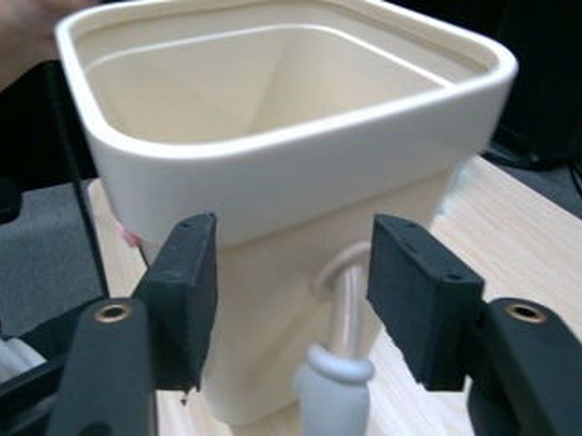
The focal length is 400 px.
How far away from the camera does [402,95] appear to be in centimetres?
22.4

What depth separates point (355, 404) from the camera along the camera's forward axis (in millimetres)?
159

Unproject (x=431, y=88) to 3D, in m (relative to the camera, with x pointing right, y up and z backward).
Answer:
(0.071, 0.066, -0.207)

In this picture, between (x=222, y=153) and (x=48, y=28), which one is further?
(x=48, y=28)

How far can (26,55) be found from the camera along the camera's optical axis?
1.097 ft

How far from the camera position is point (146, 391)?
0.051m

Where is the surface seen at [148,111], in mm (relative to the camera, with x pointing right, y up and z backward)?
(-91, 68, -244)

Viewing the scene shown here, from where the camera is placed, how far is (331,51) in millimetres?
261

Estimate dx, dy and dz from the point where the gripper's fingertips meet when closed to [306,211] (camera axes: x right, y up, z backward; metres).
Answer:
(0.005, 0.011, -0.021)

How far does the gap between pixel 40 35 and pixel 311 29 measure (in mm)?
237

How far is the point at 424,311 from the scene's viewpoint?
77 mm

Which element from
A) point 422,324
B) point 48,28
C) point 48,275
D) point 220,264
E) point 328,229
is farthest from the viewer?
point 48,275

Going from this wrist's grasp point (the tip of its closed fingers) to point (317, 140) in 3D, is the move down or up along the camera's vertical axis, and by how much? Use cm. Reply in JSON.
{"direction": "up", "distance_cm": 3.1}

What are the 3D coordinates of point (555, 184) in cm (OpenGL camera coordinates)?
(106.1, 13.6, -167.4)

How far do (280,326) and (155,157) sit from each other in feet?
0.388

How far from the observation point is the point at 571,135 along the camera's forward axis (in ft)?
5.268

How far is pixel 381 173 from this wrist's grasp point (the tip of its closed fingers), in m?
0.049

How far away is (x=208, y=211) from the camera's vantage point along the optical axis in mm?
117

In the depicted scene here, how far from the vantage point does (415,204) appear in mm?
183

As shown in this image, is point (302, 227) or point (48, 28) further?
point (48, 28)

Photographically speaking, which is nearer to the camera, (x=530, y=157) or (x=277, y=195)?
(x=277, y=195)

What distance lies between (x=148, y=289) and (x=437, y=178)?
5.60 inches

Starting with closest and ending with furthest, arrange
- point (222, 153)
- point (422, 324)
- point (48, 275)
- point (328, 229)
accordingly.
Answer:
point (422, 324)
point (222, 153)
point (328, 229)
point (48, 275)

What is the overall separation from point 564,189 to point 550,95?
1.233 ft

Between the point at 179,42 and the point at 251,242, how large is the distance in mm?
161

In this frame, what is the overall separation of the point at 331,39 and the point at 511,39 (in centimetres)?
163.6

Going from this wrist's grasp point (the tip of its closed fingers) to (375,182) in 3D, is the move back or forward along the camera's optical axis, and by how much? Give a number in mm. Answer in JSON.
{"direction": "forward", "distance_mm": 30}
